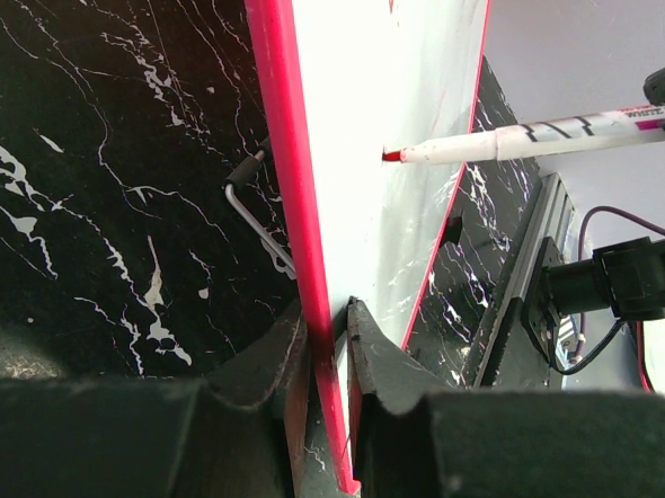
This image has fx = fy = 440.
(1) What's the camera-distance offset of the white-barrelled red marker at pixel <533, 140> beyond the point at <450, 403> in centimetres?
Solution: 9.3 centimeters
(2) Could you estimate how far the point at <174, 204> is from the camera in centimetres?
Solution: 22.7 centimeters
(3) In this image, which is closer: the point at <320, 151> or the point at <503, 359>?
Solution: the point at <320, 151>
